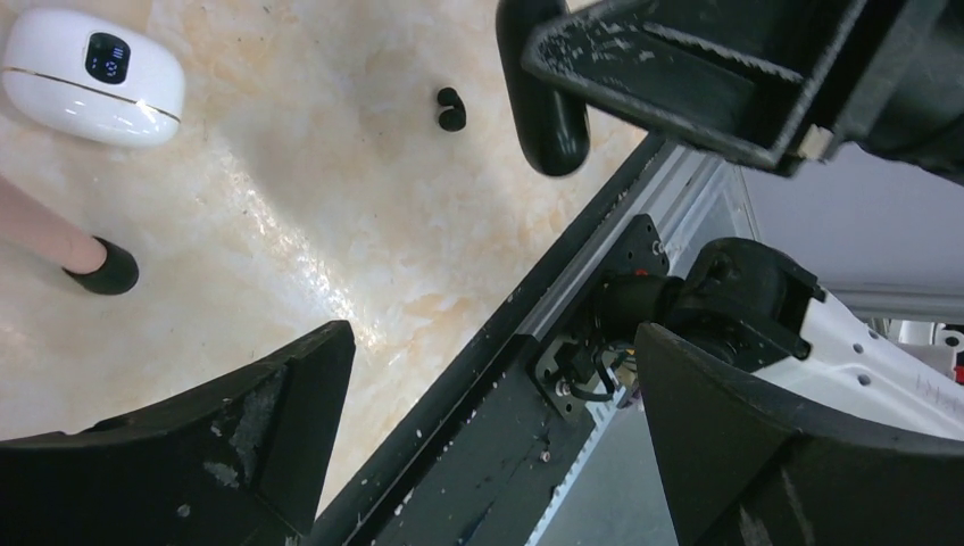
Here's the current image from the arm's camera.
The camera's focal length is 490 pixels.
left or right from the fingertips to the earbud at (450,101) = left
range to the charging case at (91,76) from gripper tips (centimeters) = 17.5
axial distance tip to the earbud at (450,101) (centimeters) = 20.1
